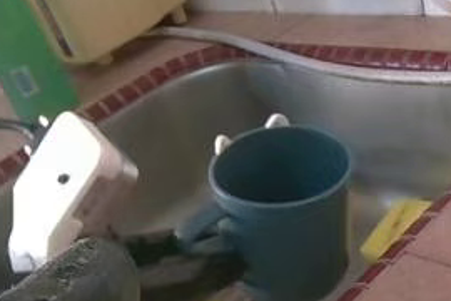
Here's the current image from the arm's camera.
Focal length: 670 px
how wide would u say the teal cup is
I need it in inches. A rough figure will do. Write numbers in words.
four inches

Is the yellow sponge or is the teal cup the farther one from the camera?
the yellow sponge

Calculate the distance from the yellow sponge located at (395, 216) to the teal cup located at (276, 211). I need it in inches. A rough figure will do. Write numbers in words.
nine inches

